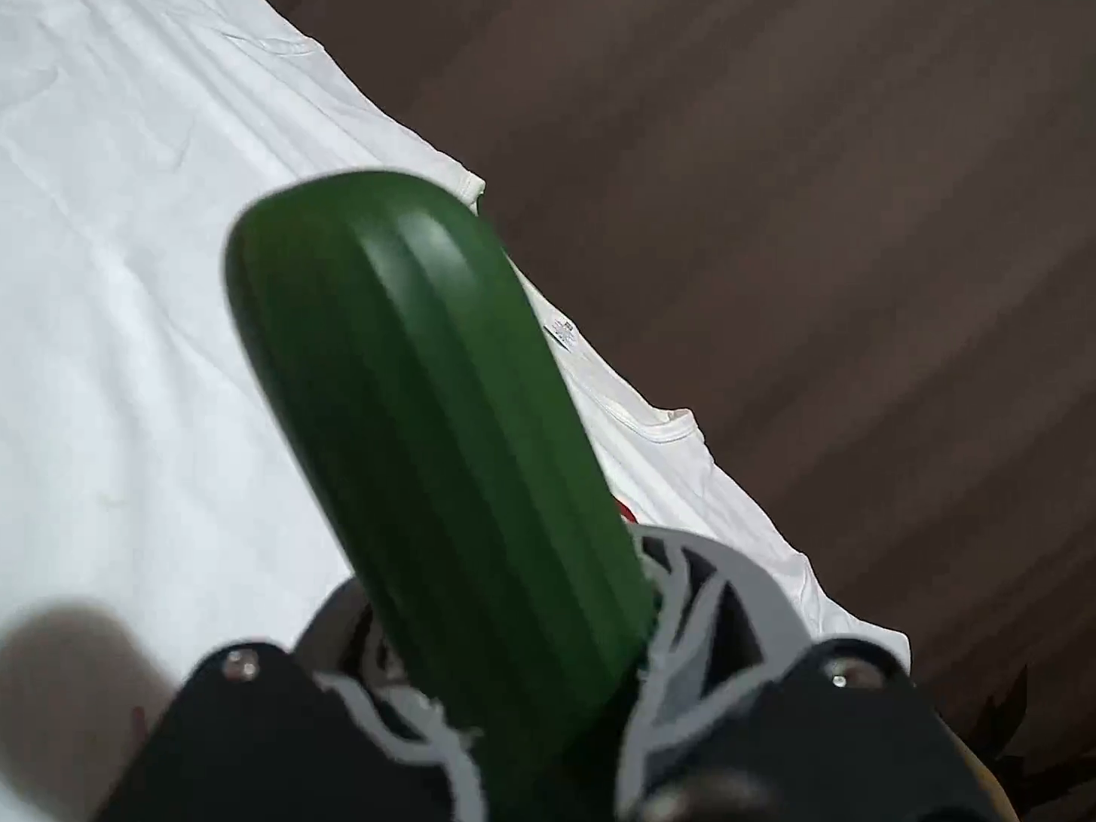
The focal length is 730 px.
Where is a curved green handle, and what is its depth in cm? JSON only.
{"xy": [408, 373], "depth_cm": 7.5}
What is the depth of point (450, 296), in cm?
7.8
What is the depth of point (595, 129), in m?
1.041
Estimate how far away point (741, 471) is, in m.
1.160
